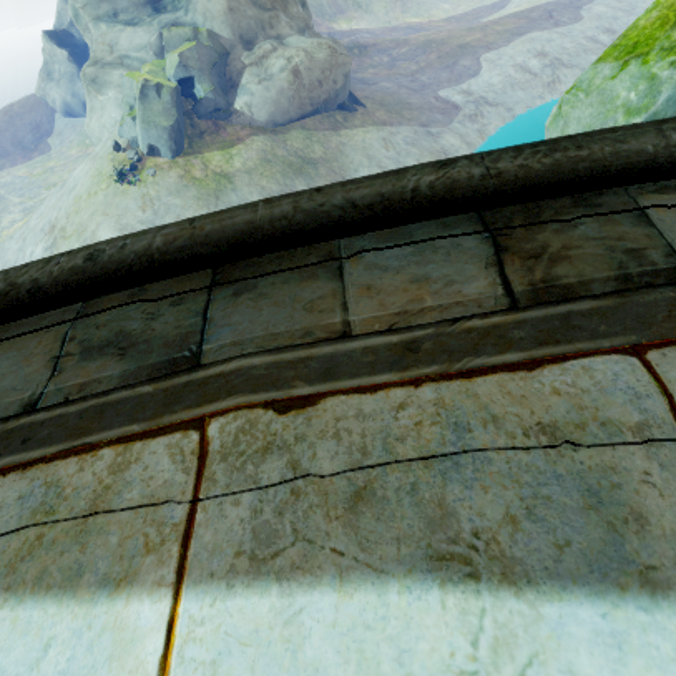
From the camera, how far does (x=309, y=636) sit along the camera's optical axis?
90 centimetres

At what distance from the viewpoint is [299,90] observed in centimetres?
3172

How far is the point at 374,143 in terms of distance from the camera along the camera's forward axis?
110 ft

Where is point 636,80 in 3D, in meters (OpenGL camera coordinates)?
(1.93, 1.67, -3.29)

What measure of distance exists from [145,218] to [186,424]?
29.3 meters

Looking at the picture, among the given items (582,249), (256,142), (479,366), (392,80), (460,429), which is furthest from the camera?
(392,80)

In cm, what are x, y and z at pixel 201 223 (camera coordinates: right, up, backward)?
(-50, 43, -192)

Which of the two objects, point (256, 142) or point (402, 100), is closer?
point (256, 142)

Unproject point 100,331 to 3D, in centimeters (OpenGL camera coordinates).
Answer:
(-76, 3, -169)

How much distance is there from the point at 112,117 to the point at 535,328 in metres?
37.5

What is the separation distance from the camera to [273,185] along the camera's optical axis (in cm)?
2988

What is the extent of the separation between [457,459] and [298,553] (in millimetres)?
346

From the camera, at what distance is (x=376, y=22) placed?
5987 cm

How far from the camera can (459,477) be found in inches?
40.8

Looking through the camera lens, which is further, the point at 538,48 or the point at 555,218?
the point at 538,48

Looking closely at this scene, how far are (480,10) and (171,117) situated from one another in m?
44.1

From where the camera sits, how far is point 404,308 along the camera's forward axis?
144 cm

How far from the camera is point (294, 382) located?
52.1 inches

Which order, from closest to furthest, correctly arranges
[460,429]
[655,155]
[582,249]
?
[460,429], [582,249], [655,155]

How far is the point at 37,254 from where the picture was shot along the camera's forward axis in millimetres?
30627

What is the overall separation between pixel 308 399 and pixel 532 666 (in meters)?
0.66

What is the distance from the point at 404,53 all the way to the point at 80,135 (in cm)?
3274
